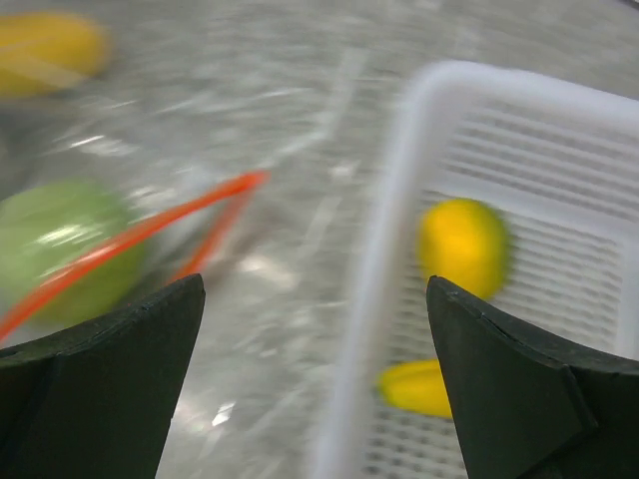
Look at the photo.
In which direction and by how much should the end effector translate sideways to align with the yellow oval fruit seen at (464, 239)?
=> 99 mm to the right, more or less.
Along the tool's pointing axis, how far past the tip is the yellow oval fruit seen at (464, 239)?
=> Around 91 mm to go.
